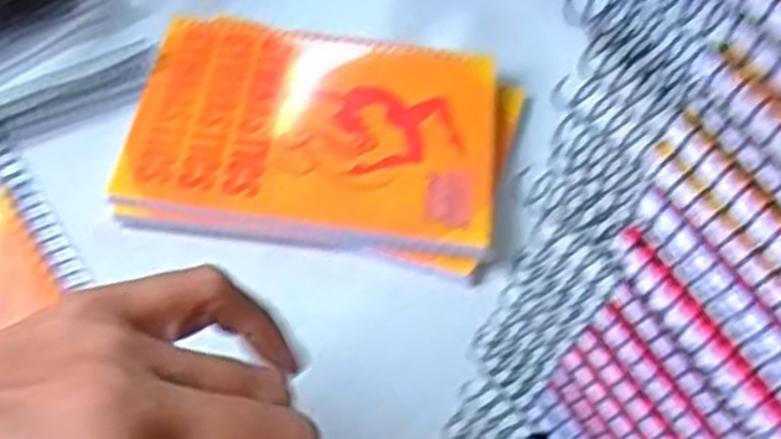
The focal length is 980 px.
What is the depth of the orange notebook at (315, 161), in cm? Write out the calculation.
Edge pixels: (134, 111), (501, 171)
Actual span ~ 20.7 cm
Apparent span = sqrt((501 - 134)**2 + (171 - 111)**2) = 372 px
Distance from the camera = focal length * actual span / apparent span = 980 * 20.7 / 372 = 54.5 cm
